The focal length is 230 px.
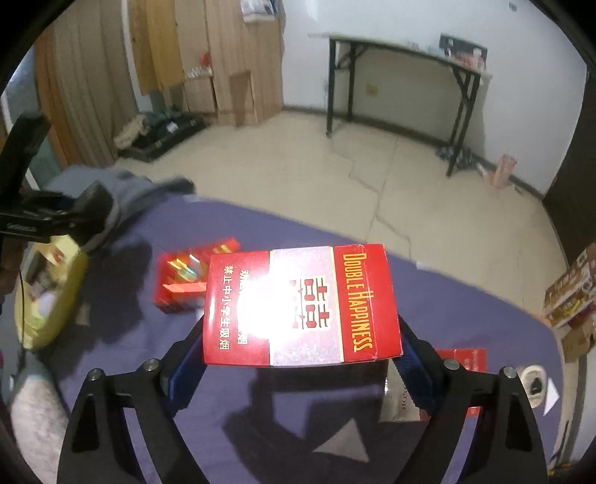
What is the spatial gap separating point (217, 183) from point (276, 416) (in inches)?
47.40

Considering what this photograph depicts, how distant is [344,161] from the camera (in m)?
1.33

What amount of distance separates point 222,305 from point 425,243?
1.00 meters

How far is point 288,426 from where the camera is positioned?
0.18 m

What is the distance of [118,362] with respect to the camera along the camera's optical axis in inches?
7.99

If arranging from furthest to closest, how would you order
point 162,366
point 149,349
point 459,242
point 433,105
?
point 433,105 → point 459,242 → point 149,349 → point 162,366

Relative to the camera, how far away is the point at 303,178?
119.6 cm

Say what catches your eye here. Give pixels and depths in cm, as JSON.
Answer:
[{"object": "box", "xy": [301, 305], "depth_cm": 9.6}]

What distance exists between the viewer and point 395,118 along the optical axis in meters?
1.43

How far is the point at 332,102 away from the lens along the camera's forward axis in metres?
1.29

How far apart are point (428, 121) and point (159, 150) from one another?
6.511 ft

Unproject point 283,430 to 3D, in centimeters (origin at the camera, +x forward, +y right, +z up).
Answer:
(17.8, -1.9, -17.6)

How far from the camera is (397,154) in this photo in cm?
142.4

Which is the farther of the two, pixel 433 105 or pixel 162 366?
pixel 433 105

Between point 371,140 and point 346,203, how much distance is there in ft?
2.68

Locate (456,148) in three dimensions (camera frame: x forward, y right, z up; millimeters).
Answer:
(1050, 899, 593)

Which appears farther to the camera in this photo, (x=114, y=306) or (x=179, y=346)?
(x=114, y=306)

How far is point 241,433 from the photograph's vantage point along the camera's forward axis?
172 millimetres
